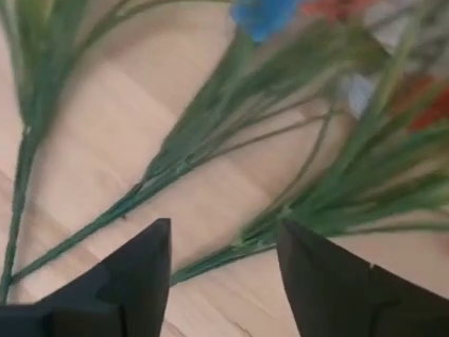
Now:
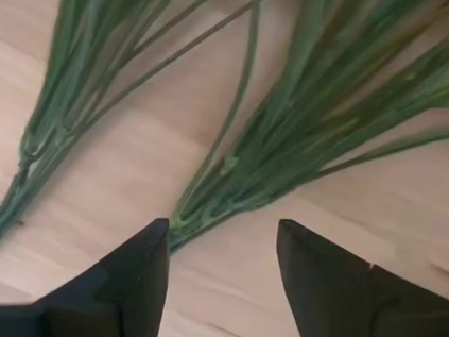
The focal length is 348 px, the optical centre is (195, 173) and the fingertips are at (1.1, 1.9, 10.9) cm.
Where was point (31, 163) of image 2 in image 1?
[148, 179]
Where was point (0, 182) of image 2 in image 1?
[119, 187]
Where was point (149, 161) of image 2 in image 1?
[228, 198]
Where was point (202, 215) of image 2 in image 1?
[257, 242]
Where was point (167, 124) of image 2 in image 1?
[248, 178]
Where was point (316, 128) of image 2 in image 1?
[348, 204]
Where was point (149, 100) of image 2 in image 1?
[242, 159]
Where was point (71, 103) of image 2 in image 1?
[191, 148]
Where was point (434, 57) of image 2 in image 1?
[430, 178]
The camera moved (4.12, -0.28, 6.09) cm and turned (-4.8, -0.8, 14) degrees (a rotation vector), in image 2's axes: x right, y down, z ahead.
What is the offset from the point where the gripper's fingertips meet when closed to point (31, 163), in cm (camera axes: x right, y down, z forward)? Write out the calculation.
In image 1: (148, 179)
Lens distortion: small
Without the rotation = (148, 179) rotated by (4.8, 0.8, -14) degrees = (152, 161)
Shift in x = 152 - 31 = 121 px
Pixels from centre = 152 - 195 = -43 px
Depth = (focal length * move right - pixels from centre * move ahead) / shift = (348 * 4.12 - (-43) * 6.09) / 121 = (1433.76 - (-261.87)) / 121 = 1695.63 / 121 = 14.0 cm
Right of the camera = (x - centre x) * depth / focal length = (31 - 195) * 14.0 / 348 = -6.6 cm
Down from the camera = (y - centre y) * depth / focal length = (163 - 173) * 14.0 / 348 = -0.4 cm
Offset = (right, down, depth) - fingertips = (-6.6, -0.4, 14.0) - (1.1, 1.9, 10.9) = (-7.7, -2.3, 3.1) cm
Between the fingers? no
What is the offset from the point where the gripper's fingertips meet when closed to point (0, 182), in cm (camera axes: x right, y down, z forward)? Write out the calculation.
In image 1: (119, 187)
Lens distortion: small
Without the rotation = (119, 187) rotated by (4.8, 0.8, -14) degrees = (126, 175)
Shift in x = 126 - 0 = 126 px
Pixels from centre = 126 - 195 = -69 px
Depth = (focal length * move right - pixels from centre * move ahead) / shift = (348 * 4.12 - (-69) * 6.09) / 126 = (1433.76 - (-420.21)) / 126 = 1853.97 / 126 = 14.7 cm
Right of the camera = (x - centre x) * depth / focal length = (0 - 195) * 14.7 / 348 = -8.2 cm
Down from the camera = (y - centre y) * depth / focal length = (182 - 173) * 14.7 / 348 = 0.4 cm
Offset = (right, down, depth) - fingertips = (-8.2, 0.4, 14.7) - (1.1, 1.9, 10.9) = (-9.3, -1.5, 3.8) cm
Between the fingers? no
